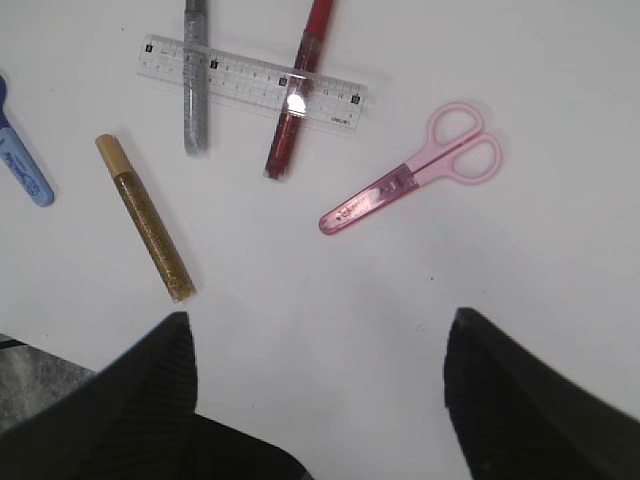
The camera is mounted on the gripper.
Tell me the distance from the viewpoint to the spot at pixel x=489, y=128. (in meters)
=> Roughly 0.307 metres.
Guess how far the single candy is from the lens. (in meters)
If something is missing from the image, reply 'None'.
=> None
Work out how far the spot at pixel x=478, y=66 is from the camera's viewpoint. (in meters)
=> Roughly 0.310 metres.
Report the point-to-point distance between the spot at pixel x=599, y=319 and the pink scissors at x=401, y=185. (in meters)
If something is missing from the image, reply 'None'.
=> Roughly 0.139 metres.
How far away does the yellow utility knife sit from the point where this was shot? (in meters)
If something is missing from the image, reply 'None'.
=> None
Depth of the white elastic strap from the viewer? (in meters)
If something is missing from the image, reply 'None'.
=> None
